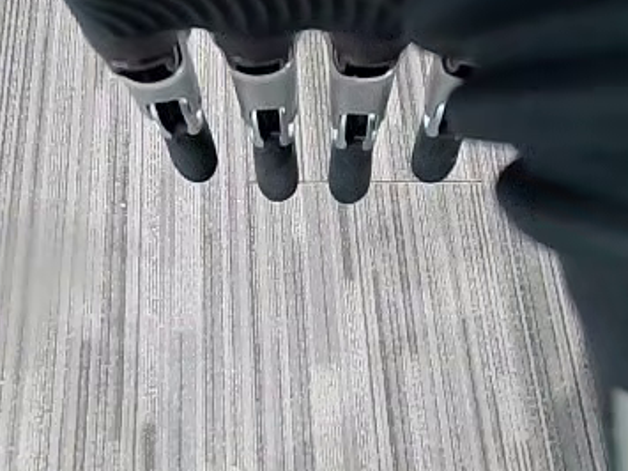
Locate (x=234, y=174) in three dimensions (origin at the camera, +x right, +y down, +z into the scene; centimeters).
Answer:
(-9.5, -7.1, 65.6)

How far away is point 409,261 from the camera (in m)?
0.65

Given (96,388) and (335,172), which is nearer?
(335,172)

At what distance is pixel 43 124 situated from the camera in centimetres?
64.1

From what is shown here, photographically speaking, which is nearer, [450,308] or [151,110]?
[151,110]

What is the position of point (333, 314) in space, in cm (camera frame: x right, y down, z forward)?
(2.1, 8.9, 61.3)

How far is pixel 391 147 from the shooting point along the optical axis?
0.70 metres

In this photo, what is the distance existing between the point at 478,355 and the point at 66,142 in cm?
53.0

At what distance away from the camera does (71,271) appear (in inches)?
23.11

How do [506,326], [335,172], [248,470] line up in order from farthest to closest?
[506,326] > [248,470] > [335,172]

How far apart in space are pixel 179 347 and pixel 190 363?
0.02 m

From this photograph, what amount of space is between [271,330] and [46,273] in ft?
0.80

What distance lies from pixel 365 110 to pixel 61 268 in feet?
1.73

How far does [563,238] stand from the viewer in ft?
0.21

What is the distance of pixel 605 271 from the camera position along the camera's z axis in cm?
6.3

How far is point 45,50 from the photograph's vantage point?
0.68 metres

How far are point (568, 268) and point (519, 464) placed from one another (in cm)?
60.2

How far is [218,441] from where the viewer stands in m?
0.55

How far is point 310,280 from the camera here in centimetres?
62.3

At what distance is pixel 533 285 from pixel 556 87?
0.66 metres

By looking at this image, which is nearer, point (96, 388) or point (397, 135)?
point (96, 388)

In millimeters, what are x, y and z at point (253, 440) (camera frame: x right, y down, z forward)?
(-62, 210, 554)

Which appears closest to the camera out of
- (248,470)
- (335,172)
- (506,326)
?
(335,172)
